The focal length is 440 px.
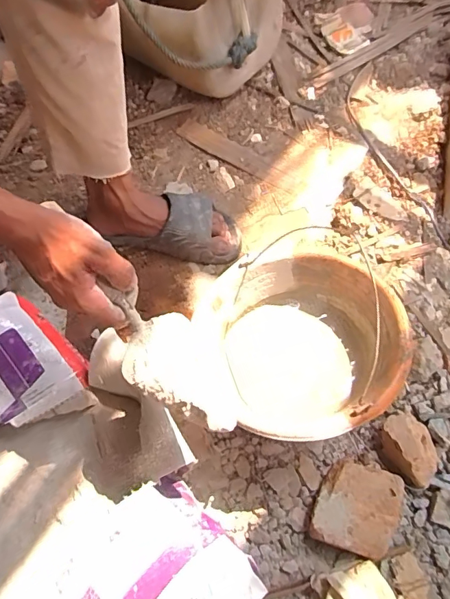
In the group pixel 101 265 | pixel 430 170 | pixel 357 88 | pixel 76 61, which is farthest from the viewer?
pixel 357 88

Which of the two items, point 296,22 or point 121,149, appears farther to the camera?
point 296,22

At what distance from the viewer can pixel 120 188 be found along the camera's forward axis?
68.7 cm

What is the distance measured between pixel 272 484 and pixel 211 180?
21.59 inches

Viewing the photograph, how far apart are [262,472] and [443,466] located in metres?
0.249

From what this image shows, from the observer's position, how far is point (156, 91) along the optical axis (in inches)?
37.48

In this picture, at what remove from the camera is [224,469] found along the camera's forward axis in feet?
1.994

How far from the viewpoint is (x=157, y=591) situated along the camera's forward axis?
421mm

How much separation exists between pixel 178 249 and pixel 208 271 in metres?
0.064

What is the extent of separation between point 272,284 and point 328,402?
0.173 metres

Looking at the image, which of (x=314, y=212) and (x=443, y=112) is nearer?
(x=314, y=212)

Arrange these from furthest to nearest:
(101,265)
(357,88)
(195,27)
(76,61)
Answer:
1. (357,88)
2. (195,27)
3. (76,61)
4. (101,265)

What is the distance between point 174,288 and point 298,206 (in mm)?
276

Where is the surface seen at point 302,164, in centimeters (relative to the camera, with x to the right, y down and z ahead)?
(15.2, -26.6, 87.4)

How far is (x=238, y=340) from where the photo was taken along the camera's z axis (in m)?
0.609

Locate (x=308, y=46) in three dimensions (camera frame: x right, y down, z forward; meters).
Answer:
(0.194, -0.591, 1.036)

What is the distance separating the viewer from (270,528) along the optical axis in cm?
57.5

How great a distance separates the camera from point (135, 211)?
0.707 meters

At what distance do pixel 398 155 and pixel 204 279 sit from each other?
482 mm

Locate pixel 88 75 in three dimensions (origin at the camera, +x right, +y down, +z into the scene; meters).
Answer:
(-0.165, -0.271, 0.537)

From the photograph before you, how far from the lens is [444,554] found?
0.564m

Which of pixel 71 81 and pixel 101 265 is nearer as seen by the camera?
pixel 101 265

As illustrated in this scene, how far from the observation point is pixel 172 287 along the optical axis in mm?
745
